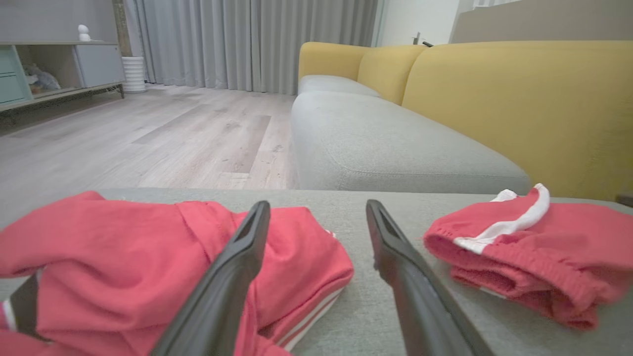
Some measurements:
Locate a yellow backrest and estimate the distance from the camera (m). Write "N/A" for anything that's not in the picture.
(519, 109), 0.71 m
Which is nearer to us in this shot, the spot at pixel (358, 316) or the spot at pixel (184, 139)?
spot at pixel (358, 316)
